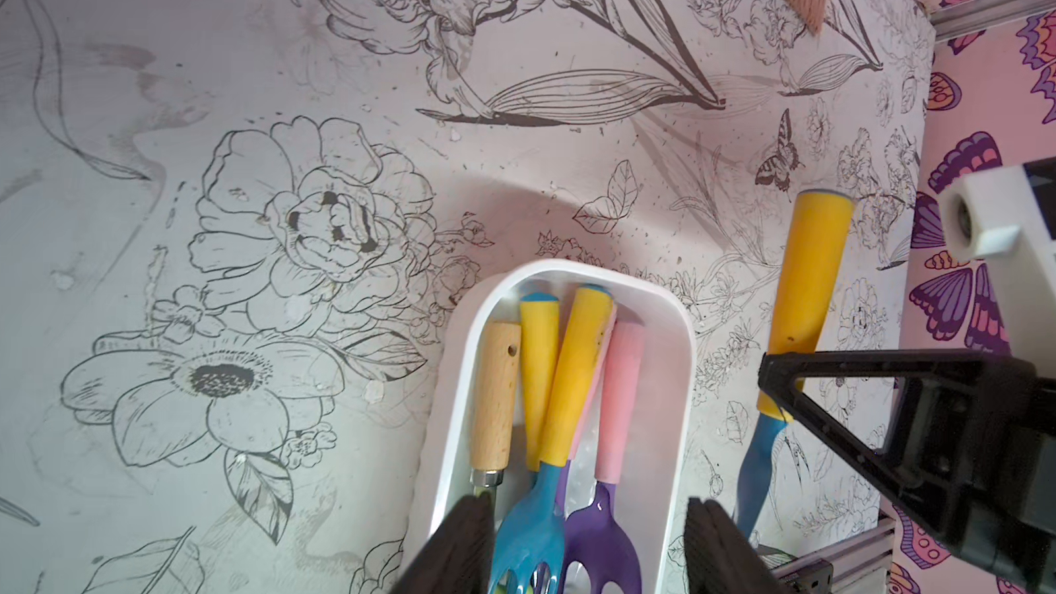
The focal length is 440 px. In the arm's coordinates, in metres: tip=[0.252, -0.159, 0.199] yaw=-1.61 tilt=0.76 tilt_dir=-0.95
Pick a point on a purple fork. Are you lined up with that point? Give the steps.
Purple fork: pixel (604, 541)
Going straight down, the gripper lands at: (388, 359)
Error right in the image ≈ 0.121 m
Error up in the image ≈ -0.122 m
Image right, in the arm's axes = (cos(yaw), sin(yaw)) = (cos(-1.61), sin(-1.61)) = (-0.039, -0.999)
Image up, in the arm's axes = (-sin(yaw), cos(yaw)) = (0.999, -0.039)
Move = error right · image right + error up · image up = 0.121 · (-0.039, -0.999) + (-0.122) · (0.999, -0.039) = (-0.127, -0.116) m
New position = tip + move = (0.252, -0.159) + (-0.127, -0.116) = (0.125, -0.275) m
Length of the move = √((-0.127)² + (-0.116)²) = 0.172 m
Lined up (within 0.02 m)? 0.172 ≥ 0.02, so no
